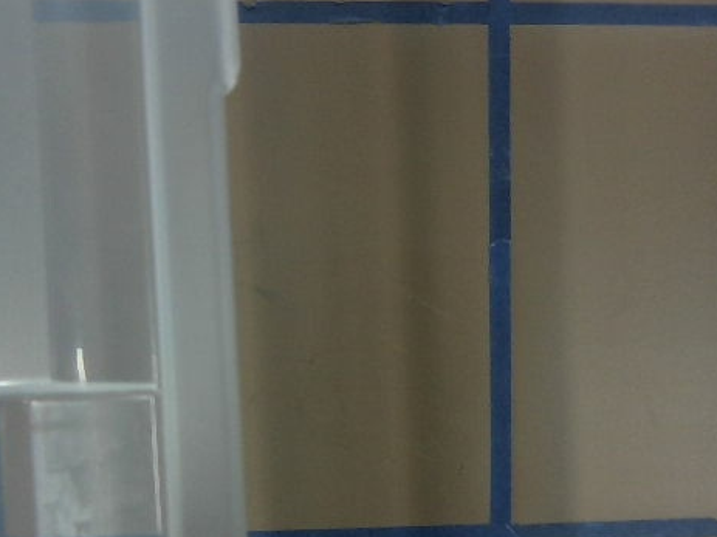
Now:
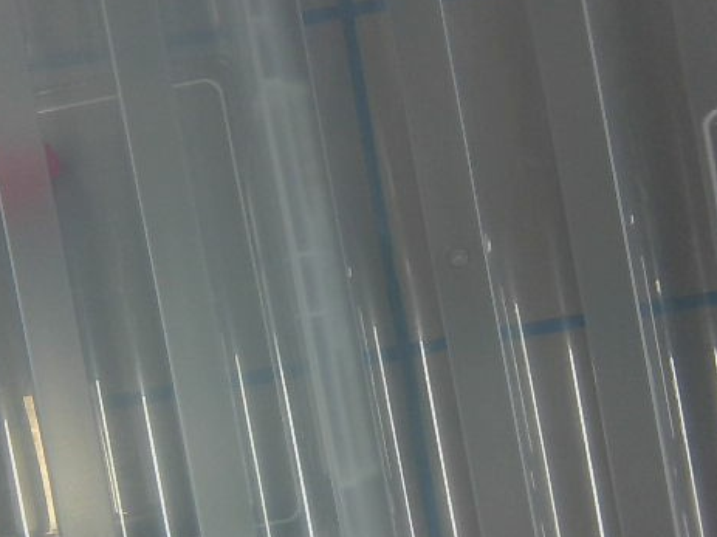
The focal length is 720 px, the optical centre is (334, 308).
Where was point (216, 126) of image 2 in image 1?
out of view
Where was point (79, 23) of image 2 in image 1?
out of view
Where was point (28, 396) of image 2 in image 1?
out of view
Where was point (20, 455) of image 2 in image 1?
out of view
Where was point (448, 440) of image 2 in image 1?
out of view
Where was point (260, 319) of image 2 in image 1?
out of view
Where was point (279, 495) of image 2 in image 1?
out of view
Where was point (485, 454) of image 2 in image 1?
out of view
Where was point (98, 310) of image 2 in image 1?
out of view
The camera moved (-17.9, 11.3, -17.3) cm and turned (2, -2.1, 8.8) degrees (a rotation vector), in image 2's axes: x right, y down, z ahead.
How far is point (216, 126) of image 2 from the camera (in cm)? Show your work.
Match in image 1: out of view, so can't triangulate
Estimated depth ≈ 49.6 cm
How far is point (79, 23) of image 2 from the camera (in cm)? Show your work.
Match in image 1: out of view, so can't triangulate
Estimated depth ≈ 49.3 cm
